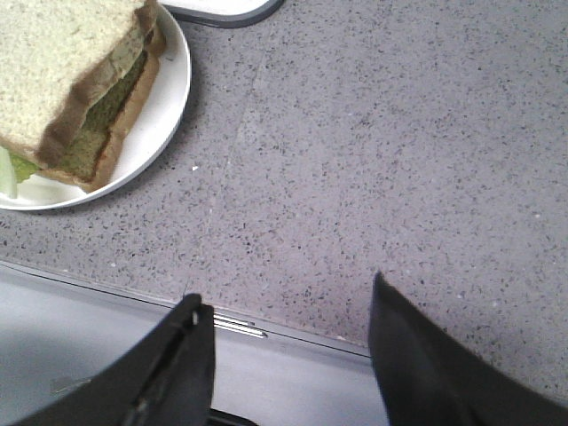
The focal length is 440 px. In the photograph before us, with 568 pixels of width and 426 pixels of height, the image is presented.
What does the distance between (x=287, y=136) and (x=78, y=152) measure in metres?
0.134

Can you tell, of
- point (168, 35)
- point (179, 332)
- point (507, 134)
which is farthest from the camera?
point (168, 35)

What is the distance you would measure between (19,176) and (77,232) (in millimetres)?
47

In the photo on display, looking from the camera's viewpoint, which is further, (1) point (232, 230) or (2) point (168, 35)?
(2) point (168, 35)

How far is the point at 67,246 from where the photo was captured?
10.89 inches

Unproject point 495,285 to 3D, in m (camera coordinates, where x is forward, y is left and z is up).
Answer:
(0.258, -0.126, -0.048)

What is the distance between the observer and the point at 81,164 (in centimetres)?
27.3

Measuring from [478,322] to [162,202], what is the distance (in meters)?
0.204

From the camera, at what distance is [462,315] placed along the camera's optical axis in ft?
0.830

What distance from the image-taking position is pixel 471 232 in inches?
10.63

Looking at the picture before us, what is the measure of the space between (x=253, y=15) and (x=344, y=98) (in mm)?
95

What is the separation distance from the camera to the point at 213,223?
10.98 inches

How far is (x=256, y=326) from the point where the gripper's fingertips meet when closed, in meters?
0.150

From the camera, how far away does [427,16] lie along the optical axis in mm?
331

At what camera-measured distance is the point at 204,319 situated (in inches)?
4.09

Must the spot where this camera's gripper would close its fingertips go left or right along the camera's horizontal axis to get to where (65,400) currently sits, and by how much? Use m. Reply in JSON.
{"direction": "left", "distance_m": 0.037}

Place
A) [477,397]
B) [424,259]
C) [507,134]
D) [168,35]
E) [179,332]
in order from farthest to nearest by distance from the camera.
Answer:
[168,35] > [507,134] > [424,259] > [179,332] > [477,397]

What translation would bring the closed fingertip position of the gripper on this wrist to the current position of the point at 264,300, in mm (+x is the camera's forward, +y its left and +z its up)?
(144, 13, -26)

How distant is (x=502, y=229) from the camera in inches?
10.64

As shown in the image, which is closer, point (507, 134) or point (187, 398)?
point (187, 398)

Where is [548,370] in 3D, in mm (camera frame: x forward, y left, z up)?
(241, -146, -92)

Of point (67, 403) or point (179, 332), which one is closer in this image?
point (67, 403)

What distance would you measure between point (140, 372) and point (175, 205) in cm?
21.3

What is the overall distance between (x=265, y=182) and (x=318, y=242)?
0.053 m

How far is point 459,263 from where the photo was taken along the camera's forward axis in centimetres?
26.4

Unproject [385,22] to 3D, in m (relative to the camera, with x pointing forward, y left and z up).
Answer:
(0.331, -0.078, 0.135)

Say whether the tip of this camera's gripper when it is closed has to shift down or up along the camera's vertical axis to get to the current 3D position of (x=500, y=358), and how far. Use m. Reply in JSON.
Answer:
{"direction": "down", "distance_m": 0.054}
